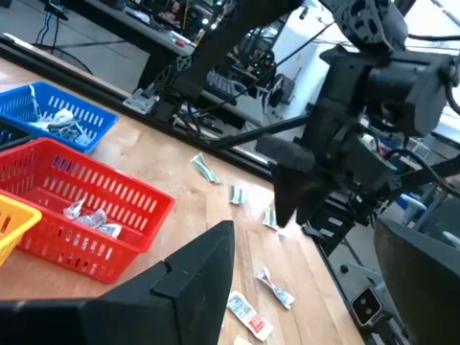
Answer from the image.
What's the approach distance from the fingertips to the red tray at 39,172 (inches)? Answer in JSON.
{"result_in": 8.5}
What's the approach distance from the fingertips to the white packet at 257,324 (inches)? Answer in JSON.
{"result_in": 6.5}
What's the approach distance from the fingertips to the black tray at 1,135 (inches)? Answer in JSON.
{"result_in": 8.5}
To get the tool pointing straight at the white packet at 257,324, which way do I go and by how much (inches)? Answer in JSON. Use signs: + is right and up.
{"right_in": -1.1, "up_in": -8.3}
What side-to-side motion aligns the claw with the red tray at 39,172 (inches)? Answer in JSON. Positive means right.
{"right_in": -10.4}
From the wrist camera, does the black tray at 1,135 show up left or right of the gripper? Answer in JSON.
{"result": "left"}
